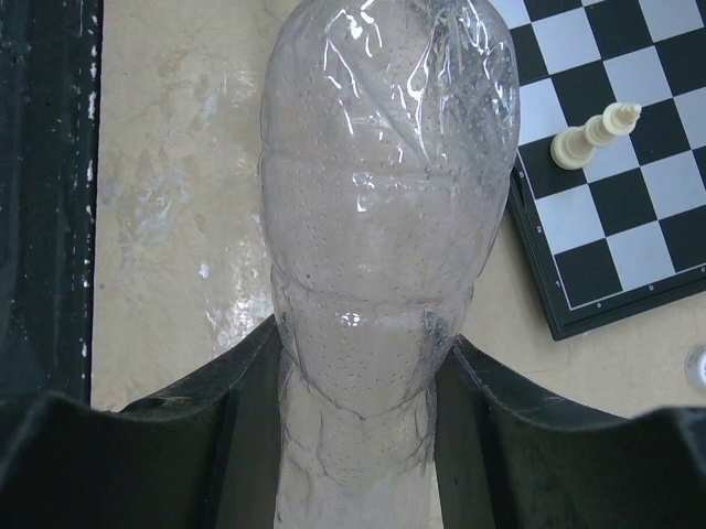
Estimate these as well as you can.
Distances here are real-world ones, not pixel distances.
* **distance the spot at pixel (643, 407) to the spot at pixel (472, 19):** 297 millimetres
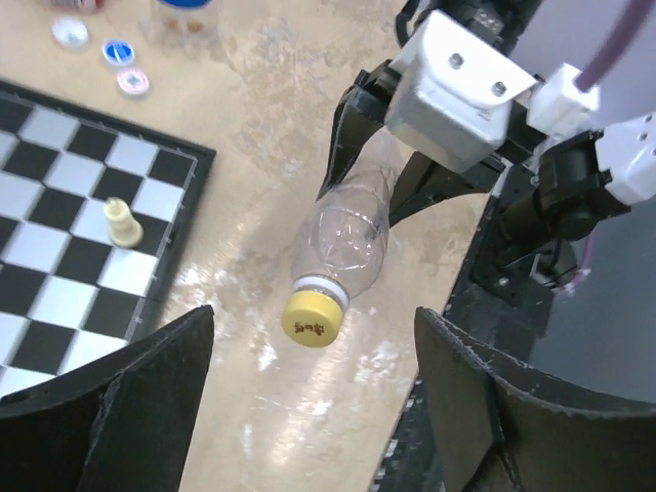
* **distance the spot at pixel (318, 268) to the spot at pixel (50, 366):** 231 millimetres
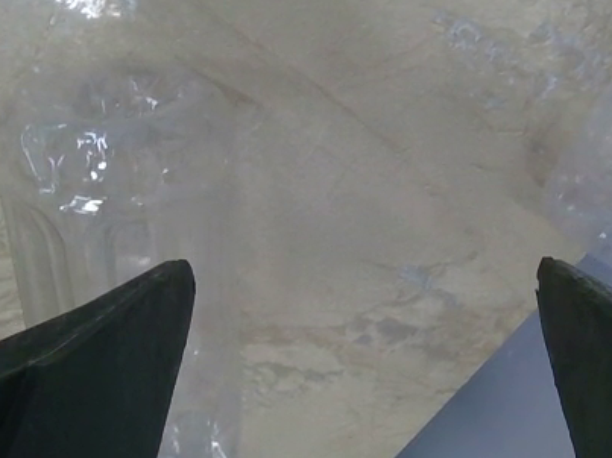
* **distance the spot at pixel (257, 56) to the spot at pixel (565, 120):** 119 millimetres
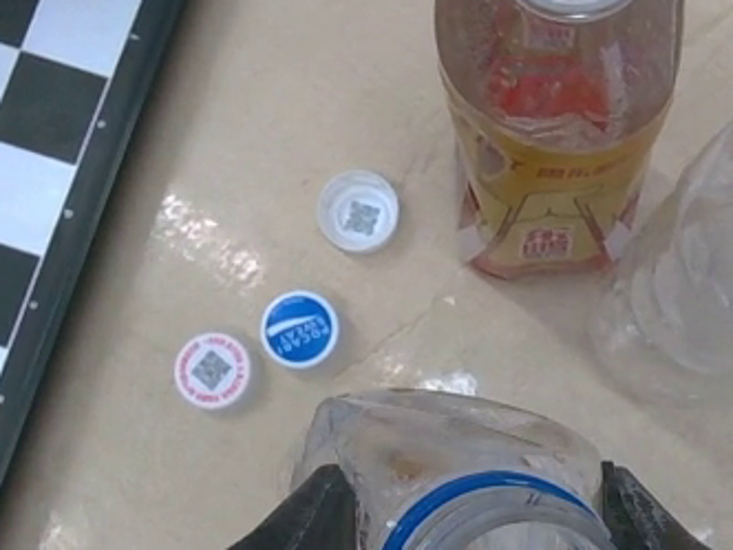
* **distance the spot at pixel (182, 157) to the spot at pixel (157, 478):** 124 millimetres
